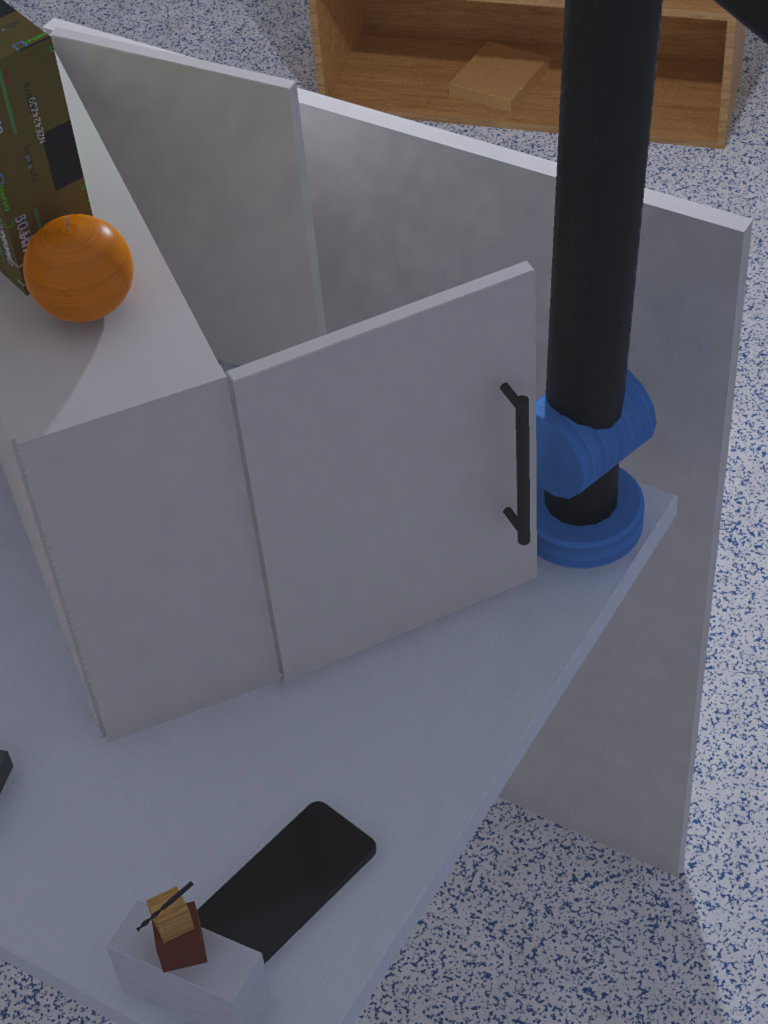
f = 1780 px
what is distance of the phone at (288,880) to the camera About 1.42 metres.
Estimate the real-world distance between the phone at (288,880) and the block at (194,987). About 0.15 metres.
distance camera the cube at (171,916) About 1.27 metres.
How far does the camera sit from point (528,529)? About 1.51 metres.
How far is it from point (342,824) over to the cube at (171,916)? About 0.22 metres.
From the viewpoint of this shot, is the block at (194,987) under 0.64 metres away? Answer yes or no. No.
